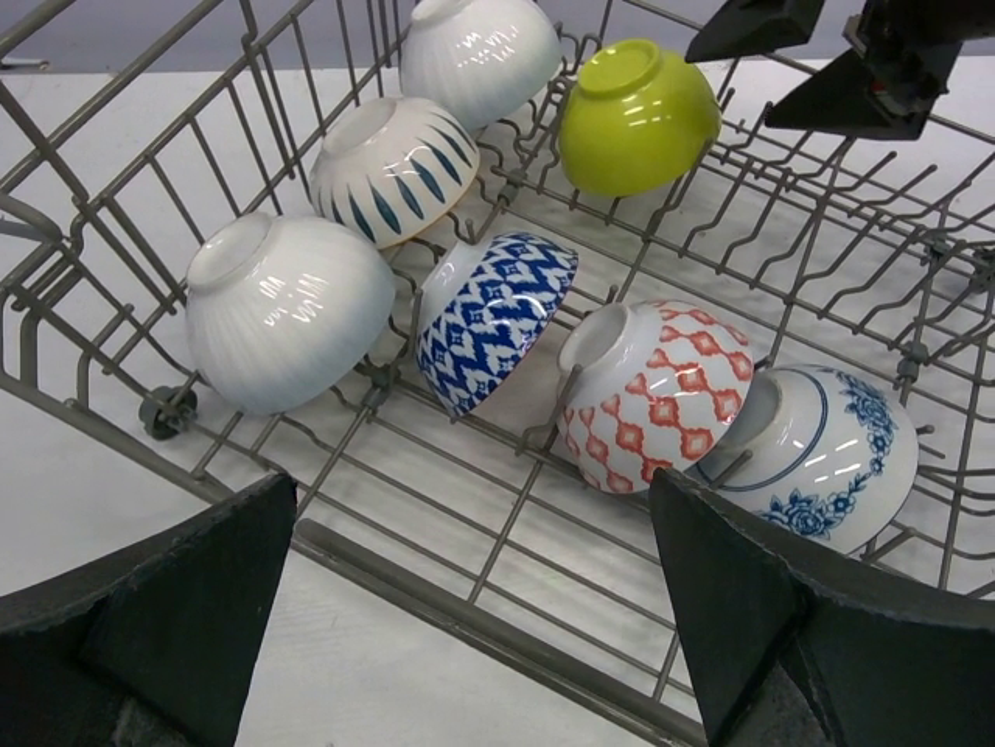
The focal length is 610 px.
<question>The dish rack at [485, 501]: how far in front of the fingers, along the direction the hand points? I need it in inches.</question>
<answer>~4.2 in</answer>
